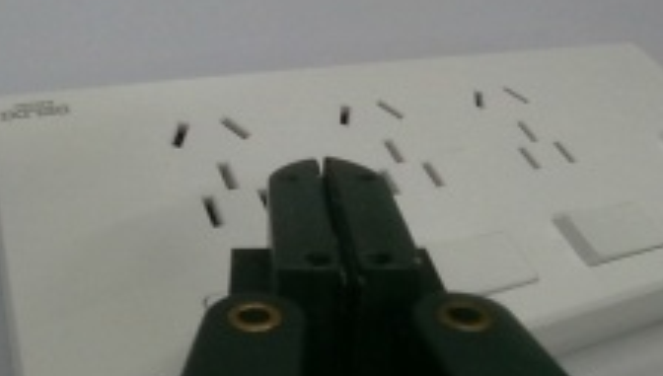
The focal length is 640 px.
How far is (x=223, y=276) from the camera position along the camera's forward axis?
12.3 centimetres

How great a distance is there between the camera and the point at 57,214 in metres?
0.121

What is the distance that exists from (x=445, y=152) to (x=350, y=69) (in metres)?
0.036

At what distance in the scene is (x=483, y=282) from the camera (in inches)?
5.55

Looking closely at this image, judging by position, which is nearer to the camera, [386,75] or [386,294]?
[386,294]

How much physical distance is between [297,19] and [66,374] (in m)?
0.167

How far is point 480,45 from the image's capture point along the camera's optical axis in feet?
0.840

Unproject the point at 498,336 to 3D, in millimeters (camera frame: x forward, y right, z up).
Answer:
(70, 17, -15)

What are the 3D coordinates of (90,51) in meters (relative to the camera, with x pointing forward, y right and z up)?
(0.193, -0.075, 0.043)

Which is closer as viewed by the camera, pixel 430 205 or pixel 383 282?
pixel 383 282

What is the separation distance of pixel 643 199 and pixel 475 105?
49mm

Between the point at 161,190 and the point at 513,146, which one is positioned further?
the point at 513,146

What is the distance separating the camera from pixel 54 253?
0.116 m

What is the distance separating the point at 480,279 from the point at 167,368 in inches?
2.76

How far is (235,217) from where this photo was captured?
134 mm

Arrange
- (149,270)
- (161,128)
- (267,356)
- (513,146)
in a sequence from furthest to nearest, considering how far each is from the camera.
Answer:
(513,146)
(161,128)
(149,270)
(267,356)

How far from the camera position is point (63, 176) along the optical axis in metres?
0.128

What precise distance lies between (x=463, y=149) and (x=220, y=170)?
6.4 cm

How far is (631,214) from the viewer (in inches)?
6.71

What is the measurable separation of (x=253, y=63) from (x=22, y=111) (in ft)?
0.292

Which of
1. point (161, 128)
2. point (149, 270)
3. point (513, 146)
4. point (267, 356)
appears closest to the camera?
point (267, 356)

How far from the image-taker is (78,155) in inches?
5.23

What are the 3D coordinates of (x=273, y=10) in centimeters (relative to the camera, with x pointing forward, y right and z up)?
(23.5, -2.2, 6.5)
